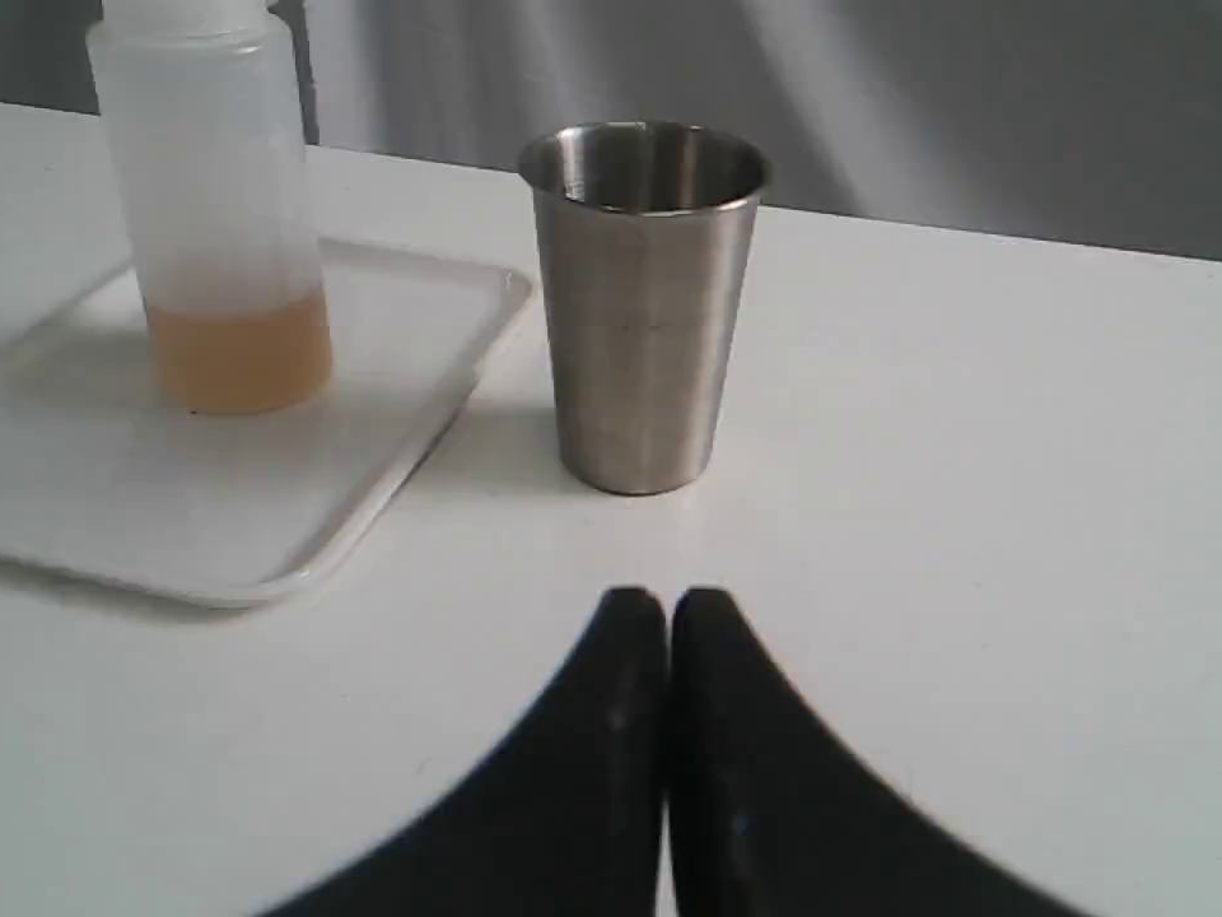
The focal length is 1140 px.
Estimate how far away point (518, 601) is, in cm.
40.0
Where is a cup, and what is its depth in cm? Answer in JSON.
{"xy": [639, 305], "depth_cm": 41.1}
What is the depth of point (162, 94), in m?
0.405
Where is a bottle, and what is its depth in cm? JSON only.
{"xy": [217, 217], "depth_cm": 43.2}
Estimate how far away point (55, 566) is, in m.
0.390
